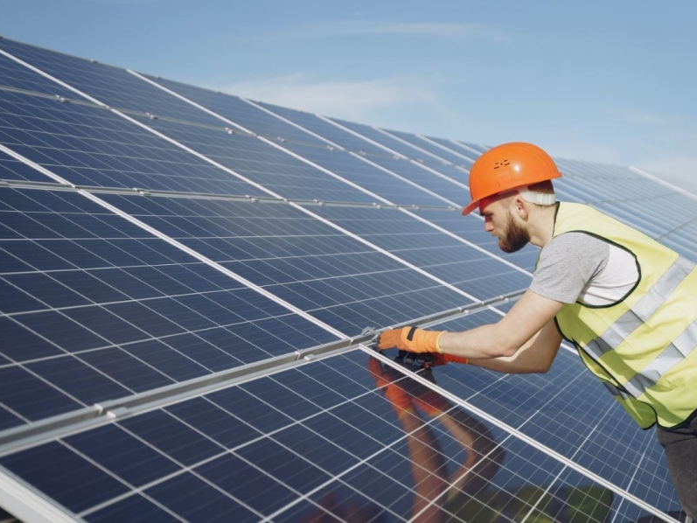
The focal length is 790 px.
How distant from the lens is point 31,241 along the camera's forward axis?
17.7 feet

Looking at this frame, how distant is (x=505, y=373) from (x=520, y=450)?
1.11 meters

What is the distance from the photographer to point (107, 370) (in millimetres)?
4275

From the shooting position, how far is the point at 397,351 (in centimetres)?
641

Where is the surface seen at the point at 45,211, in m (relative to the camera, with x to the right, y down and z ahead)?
(-2.33, -0.39, 6.05)

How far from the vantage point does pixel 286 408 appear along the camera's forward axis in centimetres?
472

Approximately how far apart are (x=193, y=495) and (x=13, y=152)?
4745 mm

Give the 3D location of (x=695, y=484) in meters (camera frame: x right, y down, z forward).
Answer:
(2.35, 1.51, 5.32)

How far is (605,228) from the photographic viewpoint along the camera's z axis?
16.0 ft

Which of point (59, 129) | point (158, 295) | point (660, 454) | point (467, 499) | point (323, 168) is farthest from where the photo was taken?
point (323, 168)

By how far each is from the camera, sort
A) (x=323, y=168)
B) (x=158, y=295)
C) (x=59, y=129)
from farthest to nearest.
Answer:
1. (x=323, y=168)
2. (x=59, y=129)
3. (x=158, y=295)

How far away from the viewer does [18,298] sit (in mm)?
4592

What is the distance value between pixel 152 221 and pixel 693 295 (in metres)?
4.39

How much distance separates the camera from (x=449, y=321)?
25.0 feet

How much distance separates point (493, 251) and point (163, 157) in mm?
5207

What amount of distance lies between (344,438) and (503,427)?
1538 mm

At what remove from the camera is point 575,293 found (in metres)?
4.74

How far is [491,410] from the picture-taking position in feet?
19.4

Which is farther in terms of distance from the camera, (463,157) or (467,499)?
(463,157)

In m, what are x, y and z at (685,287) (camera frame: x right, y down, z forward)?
(2.08, 0.16, 4.86)

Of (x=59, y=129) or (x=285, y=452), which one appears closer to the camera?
(x=285, y=452)

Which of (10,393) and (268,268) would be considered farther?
(268,268)

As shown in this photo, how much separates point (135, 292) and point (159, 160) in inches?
159
